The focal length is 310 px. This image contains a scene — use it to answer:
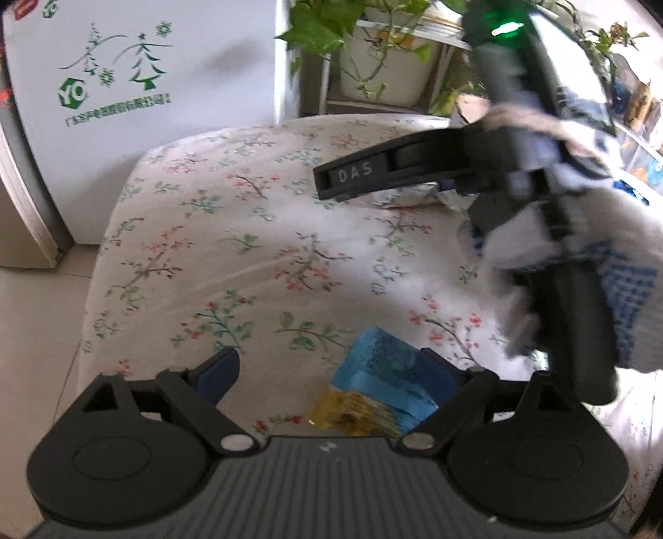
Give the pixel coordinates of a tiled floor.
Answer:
(37, 332)

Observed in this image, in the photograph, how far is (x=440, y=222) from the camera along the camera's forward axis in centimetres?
25.8

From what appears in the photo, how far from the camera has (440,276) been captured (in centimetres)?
21.5

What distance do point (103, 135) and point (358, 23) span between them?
42.6cm

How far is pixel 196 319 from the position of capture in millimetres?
177

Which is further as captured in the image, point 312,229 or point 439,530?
point 312,229

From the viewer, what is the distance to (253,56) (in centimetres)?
30.7

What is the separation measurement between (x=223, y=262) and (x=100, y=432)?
166 millimetres

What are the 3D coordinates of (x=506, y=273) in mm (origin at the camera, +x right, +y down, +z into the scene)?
(86, -3, 131)

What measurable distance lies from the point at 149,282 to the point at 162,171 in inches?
6.92

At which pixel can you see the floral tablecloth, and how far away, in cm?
(249,249), 21.9 cm

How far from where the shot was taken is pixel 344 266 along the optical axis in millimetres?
213

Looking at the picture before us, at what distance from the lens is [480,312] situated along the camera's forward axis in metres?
0.197

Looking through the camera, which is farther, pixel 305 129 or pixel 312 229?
pixel 305 129

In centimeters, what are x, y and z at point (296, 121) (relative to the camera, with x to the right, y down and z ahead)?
(-4.5, -22.6, 40.3)

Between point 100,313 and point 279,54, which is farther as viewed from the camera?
point 279,54

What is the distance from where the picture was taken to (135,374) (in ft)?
0.489

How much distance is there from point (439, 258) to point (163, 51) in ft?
1.378

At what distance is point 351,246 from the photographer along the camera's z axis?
227mm
